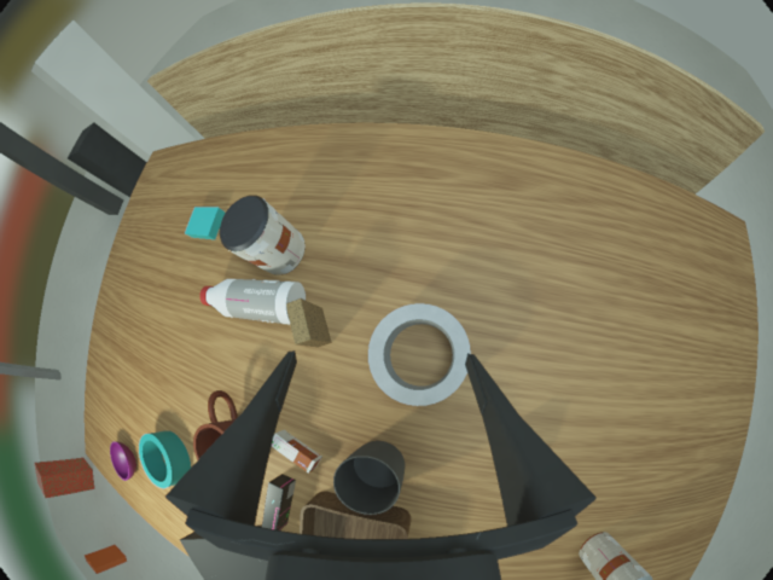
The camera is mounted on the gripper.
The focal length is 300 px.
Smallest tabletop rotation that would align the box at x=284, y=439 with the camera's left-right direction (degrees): 29
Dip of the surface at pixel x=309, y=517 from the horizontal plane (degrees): 88
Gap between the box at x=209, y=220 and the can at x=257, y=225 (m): 0.115
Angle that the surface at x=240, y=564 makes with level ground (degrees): 0
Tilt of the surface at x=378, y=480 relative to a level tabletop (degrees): 2
